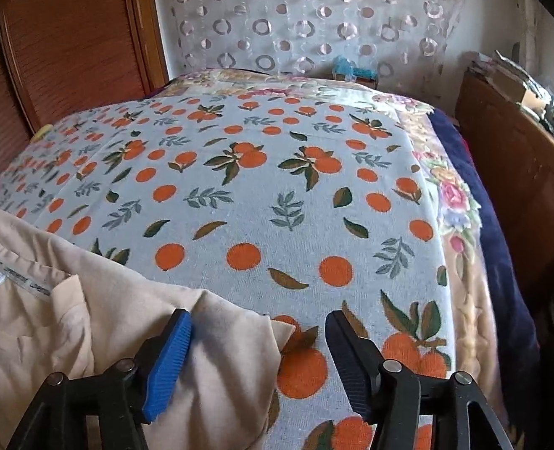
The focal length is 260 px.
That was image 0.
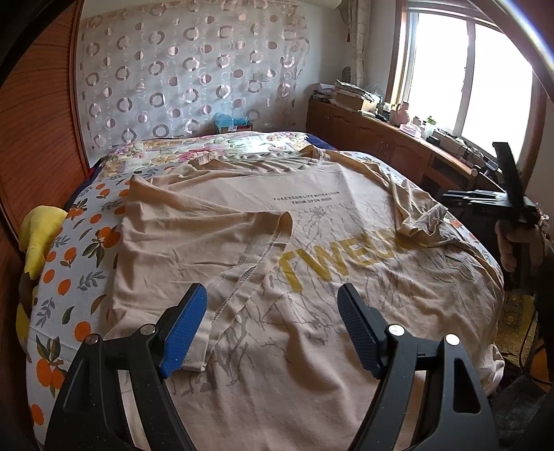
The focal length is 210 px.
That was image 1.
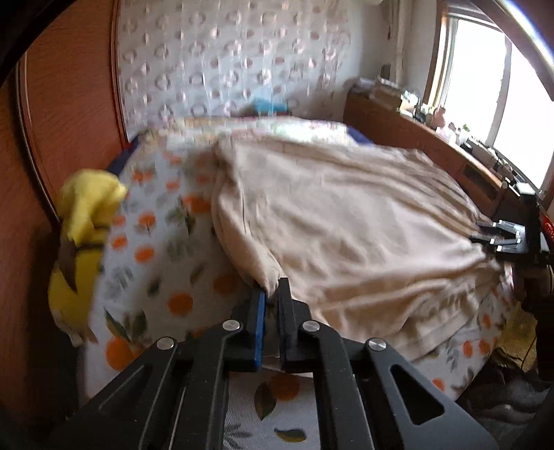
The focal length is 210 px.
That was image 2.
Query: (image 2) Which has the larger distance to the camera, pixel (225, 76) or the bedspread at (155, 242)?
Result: Between the bedspread at (155, 242) and pixel (225, 76), the one that lies farther from the camera is pixel (225, 76).
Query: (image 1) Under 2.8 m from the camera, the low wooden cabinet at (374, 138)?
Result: Yep
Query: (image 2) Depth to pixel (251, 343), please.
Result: The range from the camera to pixel (251, 343) is 0.07 m.
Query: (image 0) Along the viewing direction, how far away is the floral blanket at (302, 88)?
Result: The z-distance from the camera to the floral blanket at (302, 88) is 0.82 m.
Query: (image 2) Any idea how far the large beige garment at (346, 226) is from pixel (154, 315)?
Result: Measured point to point, the large beige garment at (346, 226) and pixel (154, 315) are 0.19 m apart.
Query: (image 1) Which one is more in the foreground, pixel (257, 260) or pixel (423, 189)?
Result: Weighing pixel (257, 260) against pixel (423, 189) for camera distance, the nearer is pixel (257, 260).
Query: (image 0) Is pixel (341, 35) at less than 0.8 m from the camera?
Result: Nope
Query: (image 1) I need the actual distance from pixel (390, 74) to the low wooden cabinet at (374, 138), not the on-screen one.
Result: The distance of pixel (390, 74) from the low wooden cabinet at (374, 138) is about 0.80 m.
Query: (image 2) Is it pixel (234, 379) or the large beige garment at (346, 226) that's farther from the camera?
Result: Between pixel (234, 379) and the large beige garment at (346, 226), the more distant from the lens is the large beige garment at (346, 226).
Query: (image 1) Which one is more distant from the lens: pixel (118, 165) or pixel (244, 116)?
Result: Of pixel (118, 165) and pixel (244, 116), the one farther from the camera is pixel (244, 116).
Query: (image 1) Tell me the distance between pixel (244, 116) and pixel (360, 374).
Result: The 3D distance between pixel (244, 116) and pixel (360, 374) comes to 2.14 m.
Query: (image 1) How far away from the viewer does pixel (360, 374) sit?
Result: Pixel (360, 374) is at a depth of 0.12 m.
